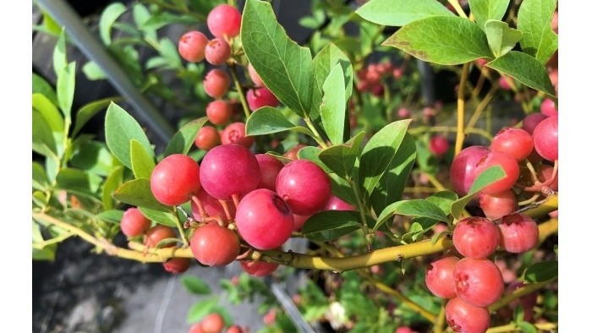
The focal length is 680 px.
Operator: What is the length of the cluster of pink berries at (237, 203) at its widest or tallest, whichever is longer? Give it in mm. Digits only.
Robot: 57
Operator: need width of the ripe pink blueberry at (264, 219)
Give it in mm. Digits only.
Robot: 15
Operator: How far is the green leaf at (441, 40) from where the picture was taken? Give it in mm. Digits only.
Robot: 182
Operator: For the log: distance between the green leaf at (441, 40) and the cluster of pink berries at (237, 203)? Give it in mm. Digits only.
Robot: 70
